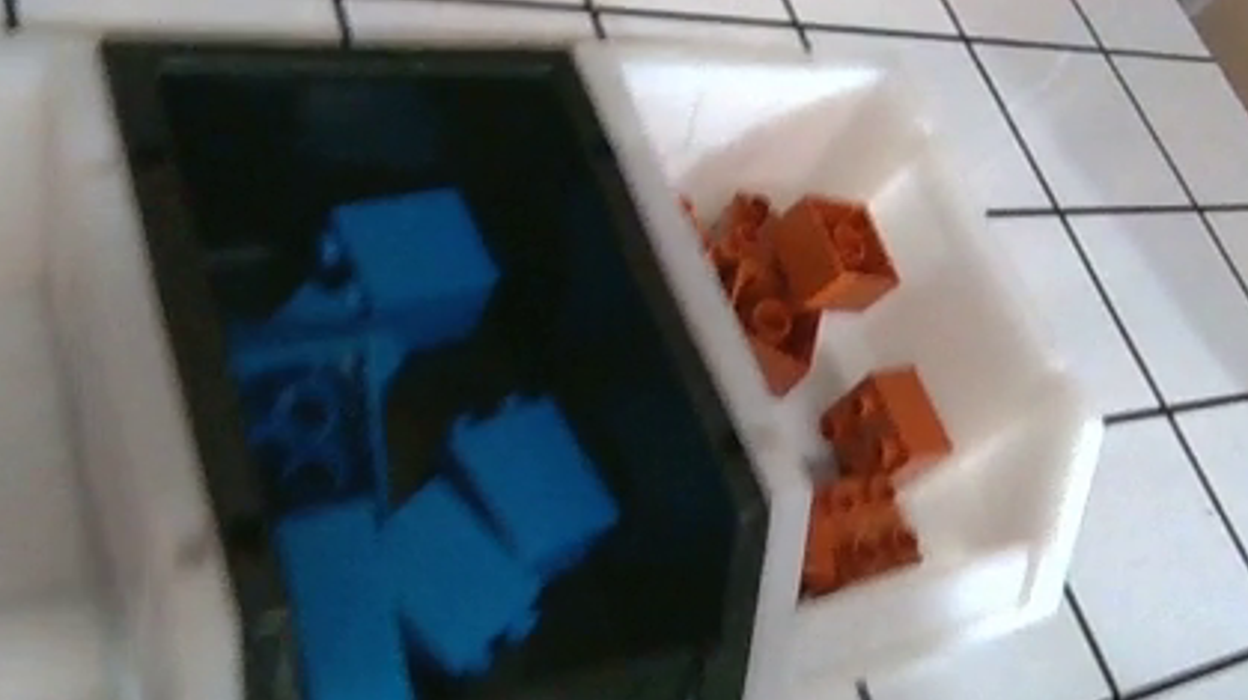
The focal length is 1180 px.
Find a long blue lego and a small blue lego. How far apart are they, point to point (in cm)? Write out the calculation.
Long blue lego: pixel (358, 695), depth ≈ 23.9 cm
Small blue lego: pixel (466, 591), depth ≈ 27.9 cm
Difference in the image plane ≈ 2.1 cm
Depth difference = 27.9 - 23.9 = 4.0 cm
Straight-line distance = √(difference in the image plane² + depth difference²) = √(2.1² + 4.0²) = 4.5 cm
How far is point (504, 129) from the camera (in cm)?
32.3
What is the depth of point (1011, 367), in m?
0.352
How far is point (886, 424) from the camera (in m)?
0.367
